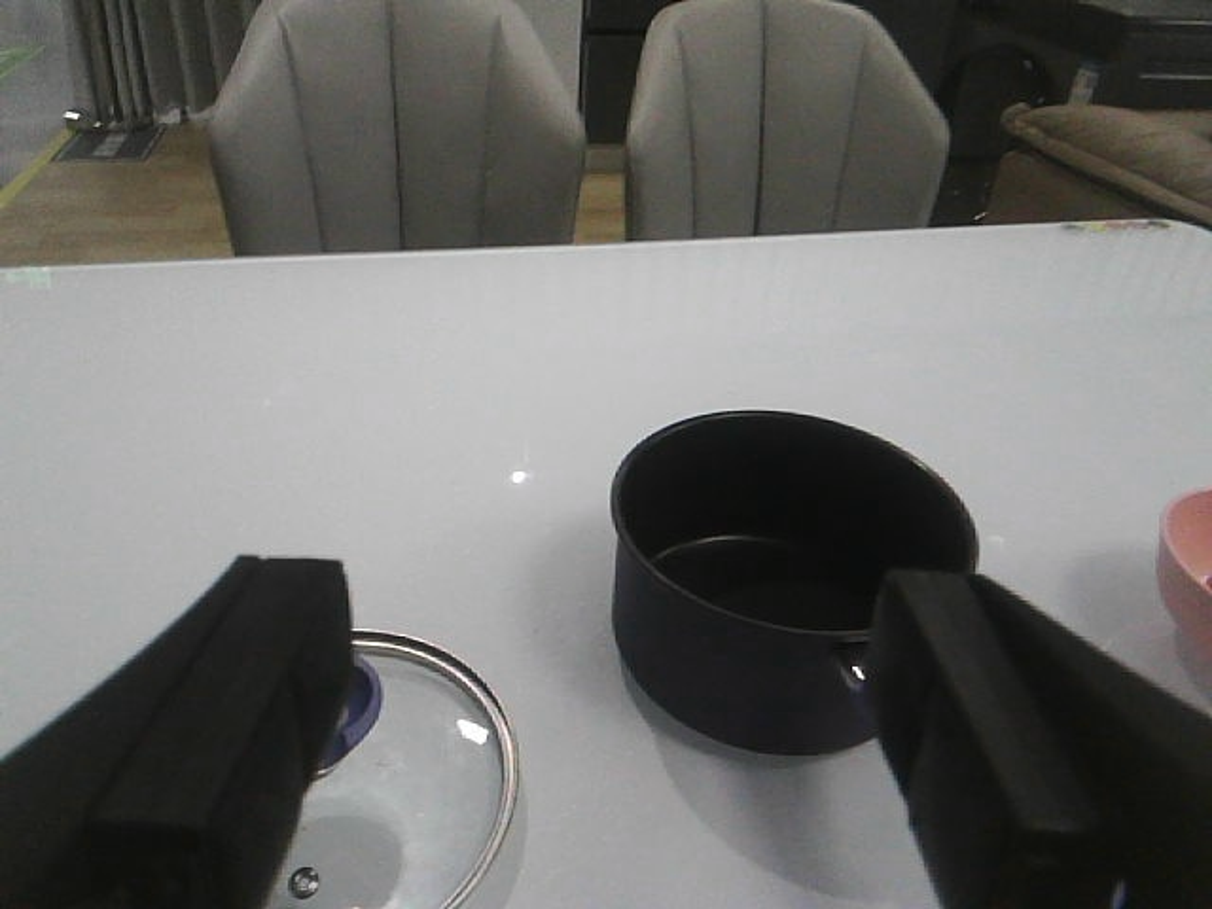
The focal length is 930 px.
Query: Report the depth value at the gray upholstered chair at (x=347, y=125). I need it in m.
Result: 1.267
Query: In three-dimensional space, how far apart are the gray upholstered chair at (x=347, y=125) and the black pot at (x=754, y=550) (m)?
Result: 0.976
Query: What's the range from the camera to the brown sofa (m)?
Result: 1.723
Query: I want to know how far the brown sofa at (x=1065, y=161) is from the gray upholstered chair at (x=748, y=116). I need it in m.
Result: 0.721
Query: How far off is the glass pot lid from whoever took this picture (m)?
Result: 0.394
